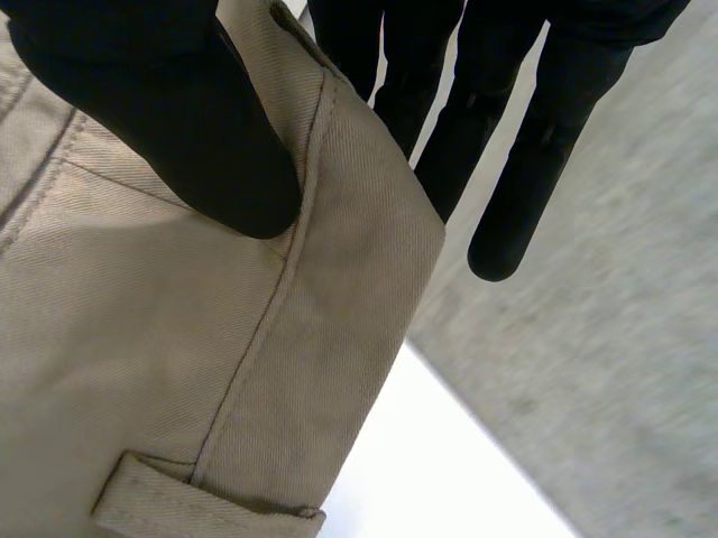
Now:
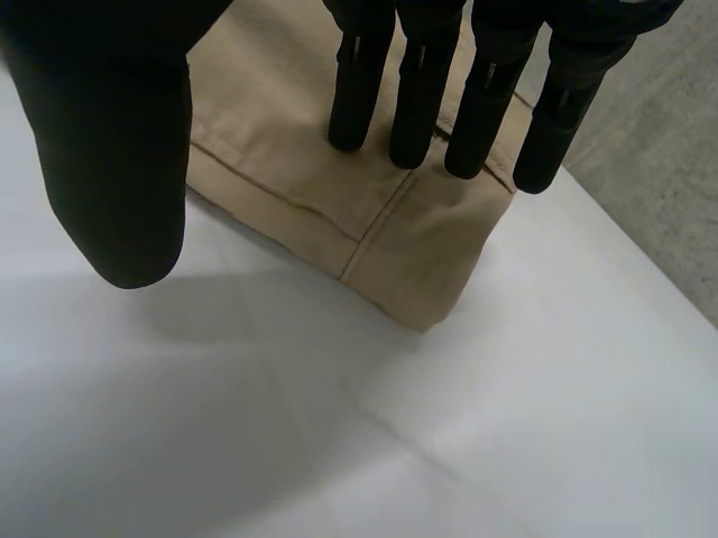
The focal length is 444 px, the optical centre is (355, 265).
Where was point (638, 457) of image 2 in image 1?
out of view
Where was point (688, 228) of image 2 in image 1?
[485, 383]
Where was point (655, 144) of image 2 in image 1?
[456, 317]
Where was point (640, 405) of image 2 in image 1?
out of view
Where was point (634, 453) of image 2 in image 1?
out of view
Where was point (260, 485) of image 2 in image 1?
out of view
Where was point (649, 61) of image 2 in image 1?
[443, 254]
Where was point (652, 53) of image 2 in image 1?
[444, 249]
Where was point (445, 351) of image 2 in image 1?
out of view
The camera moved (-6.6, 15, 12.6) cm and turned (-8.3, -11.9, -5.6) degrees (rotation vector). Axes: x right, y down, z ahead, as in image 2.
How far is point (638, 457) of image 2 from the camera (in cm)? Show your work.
Match in image 1: out of view, so can't triangulate
Depth by eye ≈ 20.5 cm
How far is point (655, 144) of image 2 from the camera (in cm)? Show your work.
Match in image 1: (456, 317)
Lens distortion: small
Corrected for the turn = (456, 317) rotated by (8.3, 11.9, 5.6) degrees = (555, 269)
Shift in y = 269 - 144 = 125 px
Pixels from centre = 269 - 265 = 4 px
Depth = (focal length · move down - pixels from centre · move ahead) / shift = (444 · 15 - 4 · 12.6) / 125 = (6660 - 50.4) / 125 = 6609.6 / 125 = 52.9 cm
